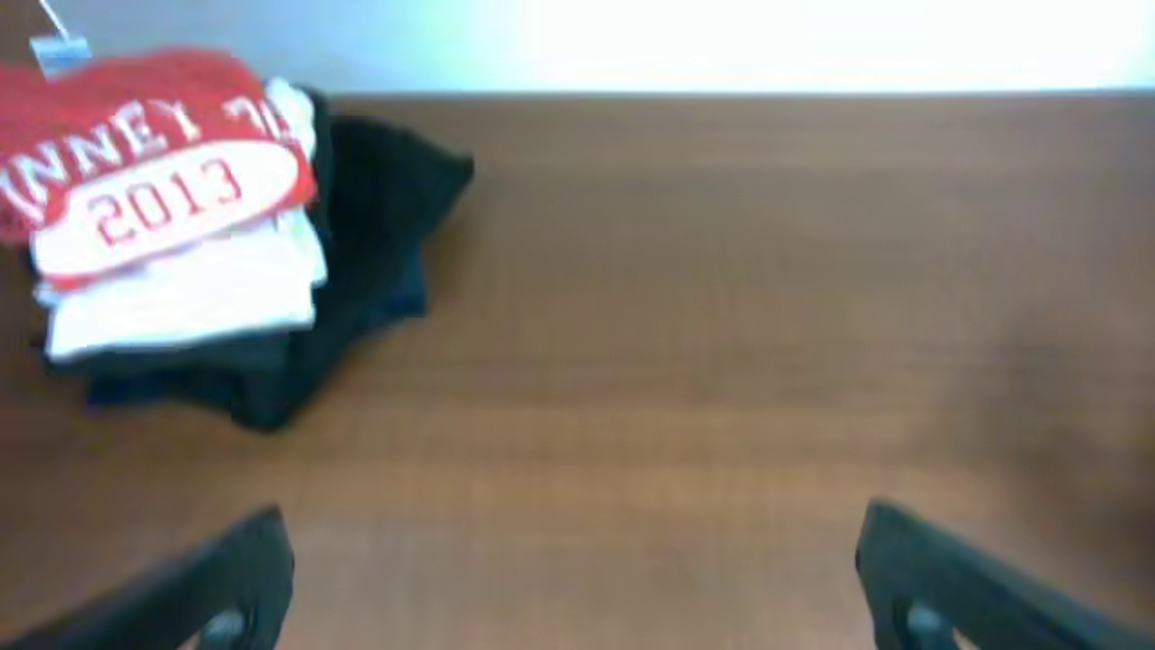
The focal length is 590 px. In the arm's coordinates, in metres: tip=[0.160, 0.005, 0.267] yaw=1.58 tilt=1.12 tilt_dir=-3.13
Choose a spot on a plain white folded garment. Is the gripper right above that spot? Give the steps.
Plain white folded garment: at (181, 297)
Going straight down, the gripper lands: below the picture
Offset right in the picture: about -0.240 m
Offset up in the picture: about 0.197 m
Picture right, in the arm's axes = (cos(yaw), sin(yaw)) = (cos(1.58), sin(1.58)) = (-0.009, 1.000)
Picture up, in the arm's axes = (-sin(yaw), cos(yaw)) = (-1.000, -0.009)
Move = offset right * picture right + offset up * picture up = -0.240 * (-0.009, 1.000) + 0.197 * (-1.000, -0.009) = (-0.195, -0.242) m
Goal = tip + move = (0.160, 0.005) + (-0.195, -0.242) = (-0.035, -0.237) m
Distance to move = sqrt((-0.195)^2 + (-0.242)^2) = 0.311 m
Lined up (within 0.02 m)? 0.311 >= 0.02, so no
